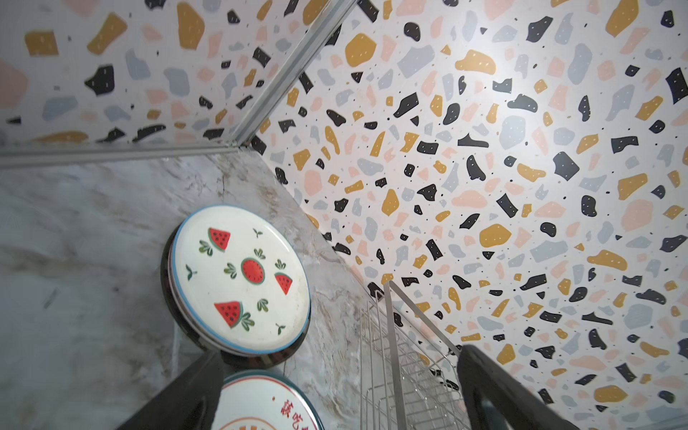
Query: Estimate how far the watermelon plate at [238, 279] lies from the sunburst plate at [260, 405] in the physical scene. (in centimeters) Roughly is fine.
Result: 14 centimeters.
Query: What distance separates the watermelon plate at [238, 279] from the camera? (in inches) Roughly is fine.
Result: 13 inches.
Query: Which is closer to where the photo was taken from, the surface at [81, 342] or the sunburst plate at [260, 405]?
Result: The surface at [81, 342].
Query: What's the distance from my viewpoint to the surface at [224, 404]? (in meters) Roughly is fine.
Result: 0.23 meters.
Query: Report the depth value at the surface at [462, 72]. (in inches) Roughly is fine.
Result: 20 inches.
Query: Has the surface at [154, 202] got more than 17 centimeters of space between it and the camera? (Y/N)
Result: Y.
